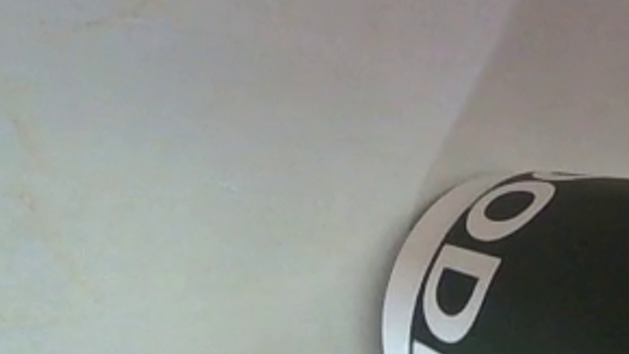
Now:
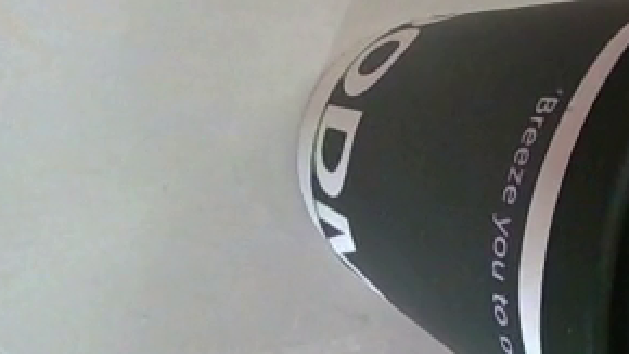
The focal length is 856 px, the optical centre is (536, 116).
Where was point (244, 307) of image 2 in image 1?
out of view
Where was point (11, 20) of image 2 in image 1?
[75, 266]
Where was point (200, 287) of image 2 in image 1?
out of view
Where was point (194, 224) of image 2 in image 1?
out of view
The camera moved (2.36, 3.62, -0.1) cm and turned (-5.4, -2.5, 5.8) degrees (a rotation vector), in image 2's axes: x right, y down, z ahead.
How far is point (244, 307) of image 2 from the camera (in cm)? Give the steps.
Match in image 1: out of view, so can't triangulate
Estimated depth: about 18.6 cm
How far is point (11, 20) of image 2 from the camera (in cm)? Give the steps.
Match in image 1: (75, 266)
Lens distortion: too large to triangulate
Estimated depth: about 15.1 cm
